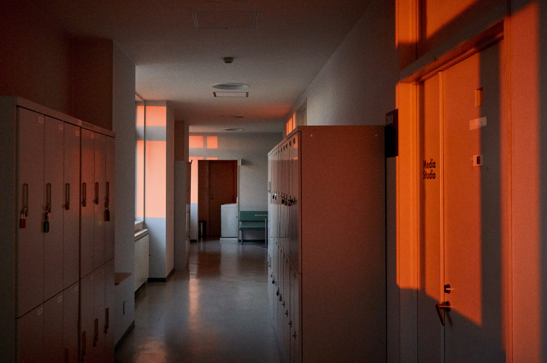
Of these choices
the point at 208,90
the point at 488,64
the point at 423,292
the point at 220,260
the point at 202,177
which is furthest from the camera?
the point at 202,177

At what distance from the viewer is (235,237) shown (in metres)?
14.3

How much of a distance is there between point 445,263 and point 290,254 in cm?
152

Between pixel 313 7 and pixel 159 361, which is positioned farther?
pixel 159 361

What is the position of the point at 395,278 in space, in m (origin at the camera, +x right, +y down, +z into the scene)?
(0.85, 0.68, 3.10)

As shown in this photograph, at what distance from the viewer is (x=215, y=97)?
771 centimetres

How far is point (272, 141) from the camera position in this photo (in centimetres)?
1380

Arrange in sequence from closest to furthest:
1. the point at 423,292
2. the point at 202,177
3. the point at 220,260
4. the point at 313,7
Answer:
1. the point at 423,292
2. the point at 313,7
3. the point at 220,260
4. the point at 202,177

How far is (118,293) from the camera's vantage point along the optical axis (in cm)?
476

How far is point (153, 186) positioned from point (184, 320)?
2969 mm

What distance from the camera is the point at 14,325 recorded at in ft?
7.05

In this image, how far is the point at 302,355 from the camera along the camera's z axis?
128 inches

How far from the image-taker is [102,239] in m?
3.48

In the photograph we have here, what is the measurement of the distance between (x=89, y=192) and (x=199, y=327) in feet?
9.57

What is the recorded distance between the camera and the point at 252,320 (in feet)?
19.0

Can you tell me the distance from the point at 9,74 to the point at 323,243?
2.80 meters

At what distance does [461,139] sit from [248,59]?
3399 mm

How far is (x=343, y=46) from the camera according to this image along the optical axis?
4.59 m

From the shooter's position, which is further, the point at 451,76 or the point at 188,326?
the point at 188,326

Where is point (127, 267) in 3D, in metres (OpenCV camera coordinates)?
(-1.86, 1.09, 5.29)

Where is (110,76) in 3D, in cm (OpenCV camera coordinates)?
(-179, -116, 451)

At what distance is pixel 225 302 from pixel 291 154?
3765mm

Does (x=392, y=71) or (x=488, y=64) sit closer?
(x=488, y=64)
